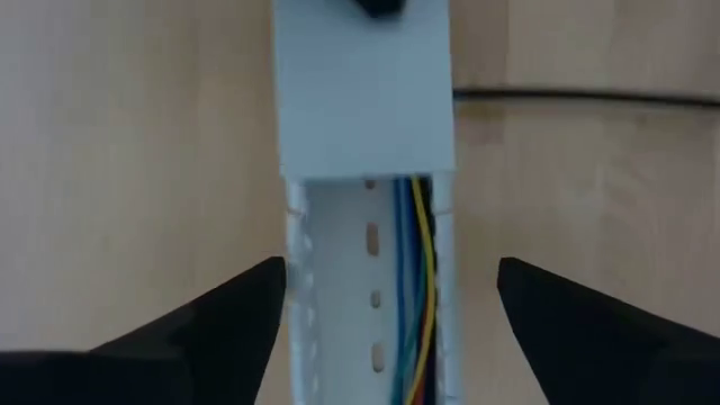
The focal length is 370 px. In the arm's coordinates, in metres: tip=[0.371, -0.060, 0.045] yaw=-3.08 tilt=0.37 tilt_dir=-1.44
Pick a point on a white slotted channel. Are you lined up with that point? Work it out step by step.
White slotted channel: at (347, 270)
Going straight down, the gripper lands at: (392, 258)
Error right in the picture ≈ -0.017 m
Error up in the picture ≈ -0.005 m
Picture right, in the arm's axes = (cos(yaw), sin(yaw)) = (cos(-3.08), sin(-3.08)) = (-0.998, -0.062)
Picture up, in the arm's axes = (-sin(yaw), cos(yaw)) = (0.062, -0.998)
Move = error right × picture right + error up × picture up = -0.017 × (-0.998, -0.062) + (-0.005) × (0.062, -0.998) = (0.017, 0.006) m
New position = tip + move = (0.371, -0.060) + (0.017, 0.006) = (0.388, -0.054) m
Distance to move = √(0.017² + 0.006²) = 0.018 m
Lined up (within 0.02 m)? 0.018 < 0.02, so yes
